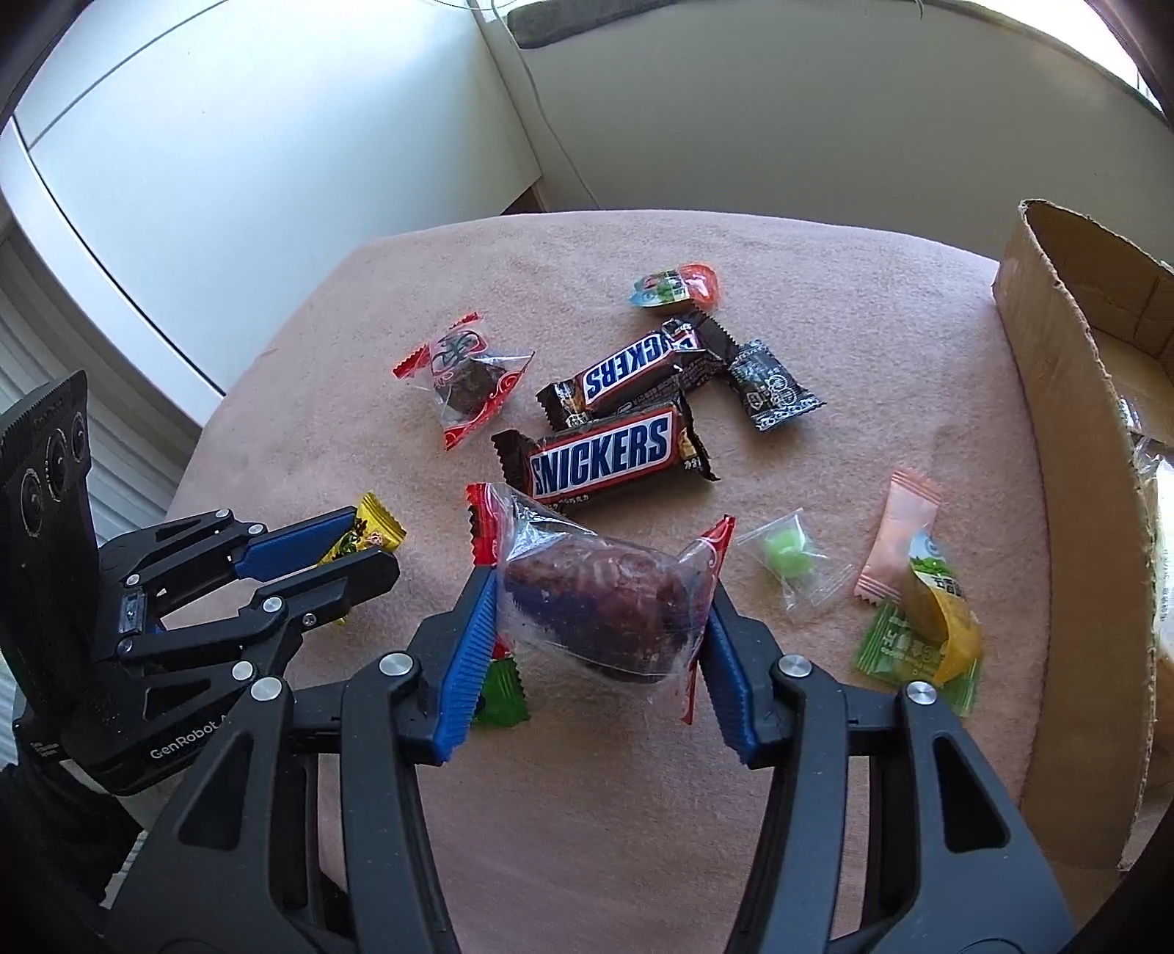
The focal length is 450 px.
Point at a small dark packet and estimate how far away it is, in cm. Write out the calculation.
Pixel: (564, 468)
Edges: (505, 478), (696, 436)
Apparent size = √((696 - 505)² + (478 - 436)²) = 196 px
Actual size ≈ 7.2 cm
Distance from the camera = focal length · actual size / apparent size = 450 · 7.2 / 196 = 16.5 cm
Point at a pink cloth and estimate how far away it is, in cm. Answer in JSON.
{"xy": [601, 823], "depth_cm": 10.5}
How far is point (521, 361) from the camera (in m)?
0.190
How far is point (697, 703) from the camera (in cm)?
12.0
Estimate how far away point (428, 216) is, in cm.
52.5
